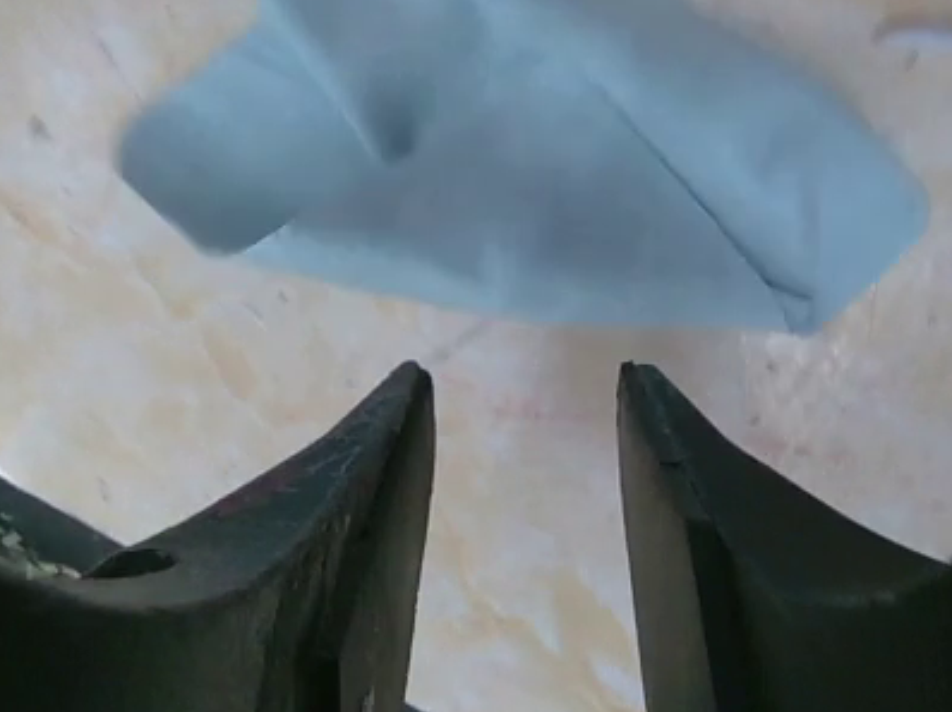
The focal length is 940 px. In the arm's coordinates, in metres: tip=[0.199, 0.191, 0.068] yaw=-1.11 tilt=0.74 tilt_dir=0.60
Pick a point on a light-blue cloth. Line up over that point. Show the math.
Light-blue cloth: at (471, 111)
Going straight down, the gripper lands at: (565, 308)
Gap right in the picture ≈ -0.020 m
Gap up in the picture ≈ 0.042 m
Picture right, in the arm's axes = (cos(yaw), sin(yaw)) = (cos(-1.11), sin(-1.11)) = (0.445, -0.896)
Picture up, in the arm's axes = (-sin(yaw), cos(yaw)) = (0.896, 0.445)
Move = gap right * picture right + gap up * picture up = -0.020 * (0.445, -0.896) + 0.042 * (0.896, 0.445) = (0.029, 0.037) m
New position = tip + move = (0.199, 0.191) + (0.029, 0.037) = (0.228, 0.228) m
Distance to move = sqrt(0.029^2 + 0.037^2) = 0.047 m
Lined up to begin with (within 0.02 m)? 0.047 >= 0.02, so no
